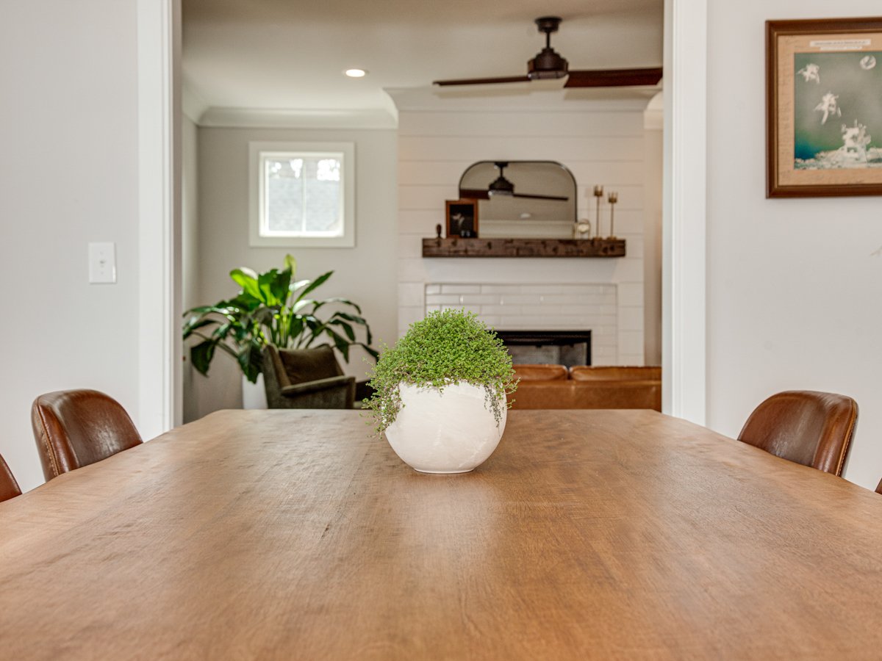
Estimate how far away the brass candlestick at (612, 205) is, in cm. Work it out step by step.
Edges: (612, 192), (612, 238)
Actual size ≈ 37.2 cm
Apparent size = 238 - 192 = 46 px
Focal length ≈ 790 px
Distance from the camera = focal length × actual size / apparent size = 790 × 37.2 / 46 = 638.9 cm
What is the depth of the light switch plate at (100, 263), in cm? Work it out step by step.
Edges: (102, 242), (102, 284)
Actual size ≈ 12.1 cm
Apparent size = 284 - 242 = 42 px
Distance from the camera = focal length × actual size / apparent size = 790 × 12.1 / 42 = 227.6 cm
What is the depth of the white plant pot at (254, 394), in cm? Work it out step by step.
Edges: (260, 374), (260, 409)
Actual size ≈ 26.7 cm
Apparent size = 409 - 374 = 35 px
Distance from the camera = focal length × actual size / apparent size = 790 × 26.7 / 35 = 602.7 cm
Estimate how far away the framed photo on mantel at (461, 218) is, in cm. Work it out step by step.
Edges: (461, 199), (461, 237)
Actual size ≈ 31.2 cm
Apparent size = 237 - 199 = 38 px
Distance from the camera = focal length × actual size / apparent size = 790 × 31.2 / 38 = 648.6 cm
